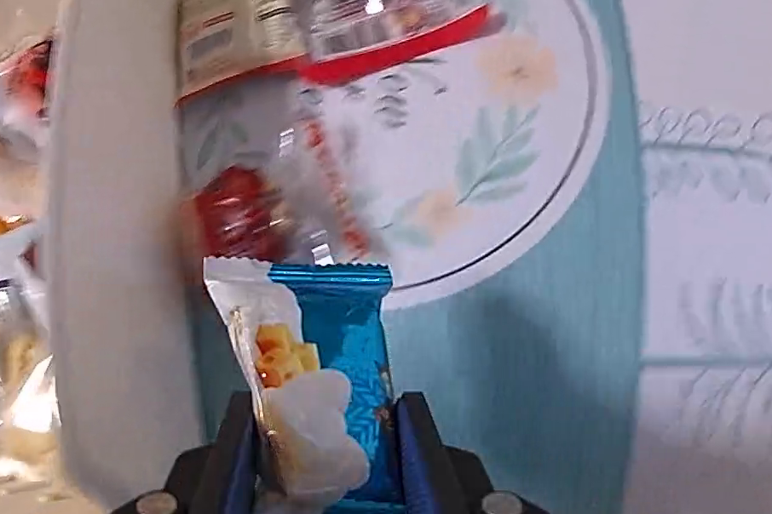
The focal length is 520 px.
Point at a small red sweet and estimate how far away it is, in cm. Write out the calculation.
Position in the image: (237, 209)
Endpoints: (199, 221), (279, 209)
Size in pixels = sqrt((279 - 199)^2 + (221 - 209)^2) = 81 px
True size ≈ 3.1 cm
Depth = focal length * true size / size in pixels = 520 * 3.1 / 81 = 19.9 cm
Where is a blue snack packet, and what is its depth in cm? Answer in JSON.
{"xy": [308, 339], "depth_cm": 12.9}
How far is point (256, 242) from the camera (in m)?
0.191
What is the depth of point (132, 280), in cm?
19.0
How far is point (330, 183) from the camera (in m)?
0.214
